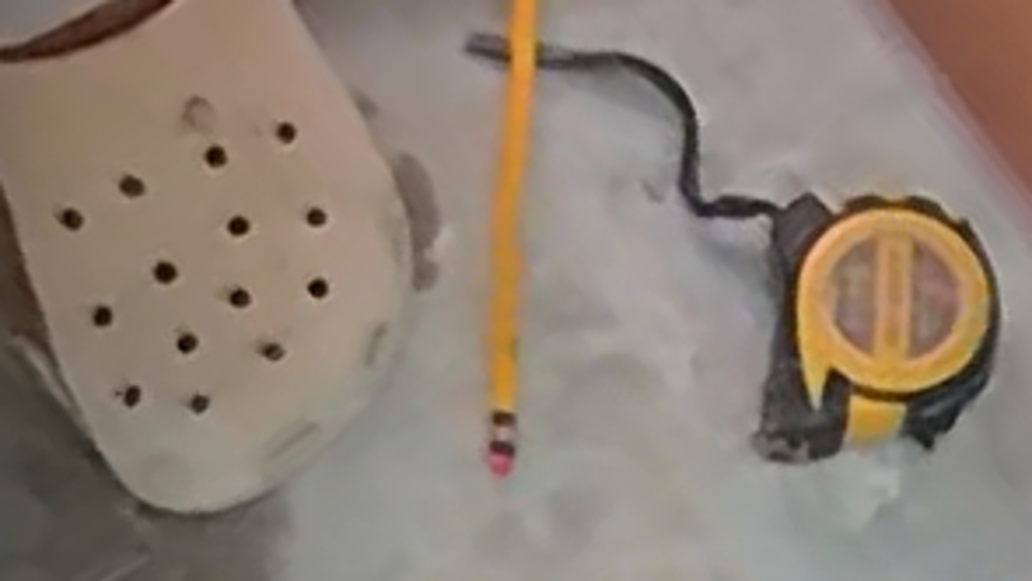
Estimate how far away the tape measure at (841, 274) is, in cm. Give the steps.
Opposite edges: (601, 51), (835, 457)
Actual size ≈ 14.8 cm
Apparent size = √((835 - 601)² + (457 - 51)²) = 469 px
Focal length ≈ 2000 px
Distance from the camera = focal length × actual size / apparent size = 2000 × 14.8 / 469 = 63.1 cm
